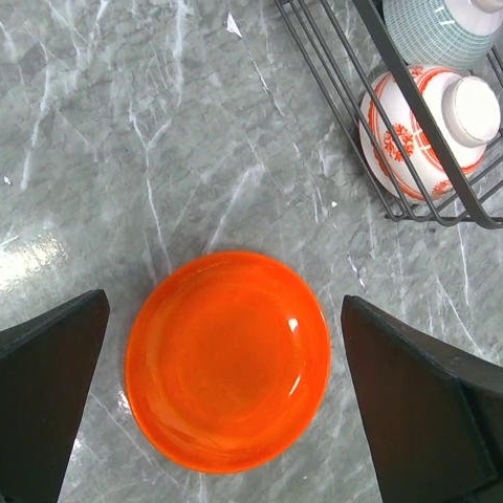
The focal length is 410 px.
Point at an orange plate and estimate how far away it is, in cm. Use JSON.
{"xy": [227, 353], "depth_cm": 29.3}
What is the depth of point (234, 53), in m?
0.315
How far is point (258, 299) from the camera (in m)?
0.303
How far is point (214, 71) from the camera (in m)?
0.308
